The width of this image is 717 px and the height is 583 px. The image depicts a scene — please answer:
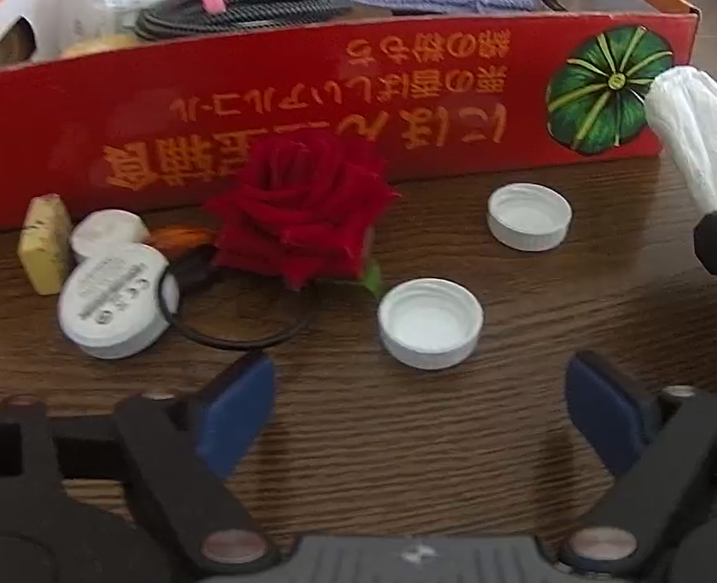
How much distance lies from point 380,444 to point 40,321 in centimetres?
12.4

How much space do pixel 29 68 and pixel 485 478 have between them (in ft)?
0.63

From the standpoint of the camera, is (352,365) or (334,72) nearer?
(352,365)

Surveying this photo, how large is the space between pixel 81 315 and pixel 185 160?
2.79 inches

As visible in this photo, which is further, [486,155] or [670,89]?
[486,155]

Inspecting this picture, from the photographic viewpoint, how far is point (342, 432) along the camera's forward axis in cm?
16.9

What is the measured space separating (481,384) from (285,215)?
7.5 centimetres

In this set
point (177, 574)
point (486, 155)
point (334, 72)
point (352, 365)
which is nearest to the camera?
point (177, 574)

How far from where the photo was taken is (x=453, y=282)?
0.636 ft

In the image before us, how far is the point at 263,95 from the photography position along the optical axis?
0.21 metres

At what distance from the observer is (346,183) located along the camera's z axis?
7.46 inches

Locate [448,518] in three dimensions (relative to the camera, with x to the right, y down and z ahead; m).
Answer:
(0.021, 0.057, 0.149)

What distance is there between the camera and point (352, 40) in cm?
19.8

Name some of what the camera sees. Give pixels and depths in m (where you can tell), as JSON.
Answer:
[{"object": "black ring", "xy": [244, 319]}, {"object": "yellowish block", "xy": [46, 243], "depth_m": 0.198}, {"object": "round white disc", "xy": [115, 302], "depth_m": 0.187}, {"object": "white bottle cap", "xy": [430, 324], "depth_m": 0.185}]

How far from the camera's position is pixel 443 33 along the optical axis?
0.20 metres

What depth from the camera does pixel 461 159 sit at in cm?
24.3

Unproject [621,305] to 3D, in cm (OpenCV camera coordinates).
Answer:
(8.6, 0.6, 19.7)

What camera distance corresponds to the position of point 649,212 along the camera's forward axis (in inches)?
9.08
